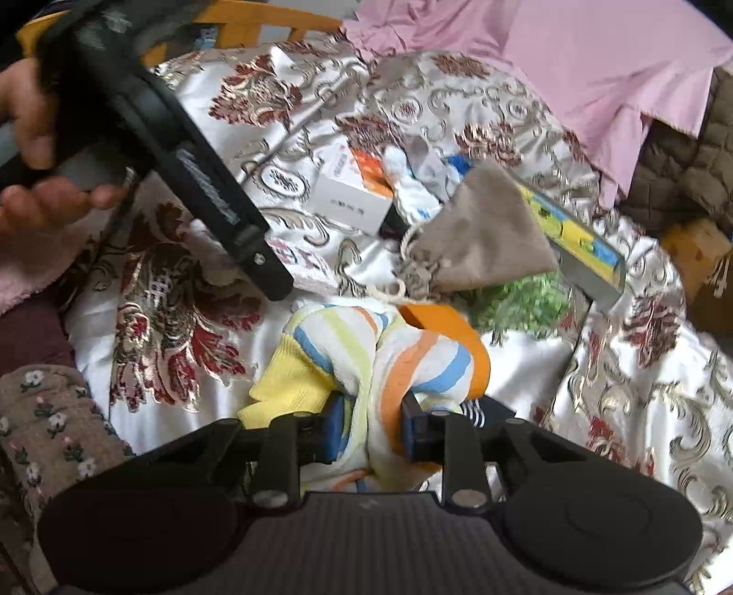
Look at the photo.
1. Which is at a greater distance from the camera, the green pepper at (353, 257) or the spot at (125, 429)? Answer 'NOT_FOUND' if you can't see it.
NOT_FOUND
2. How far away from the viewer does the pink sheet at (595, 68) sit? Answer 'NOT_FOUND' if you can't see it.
73.9 centimeters.
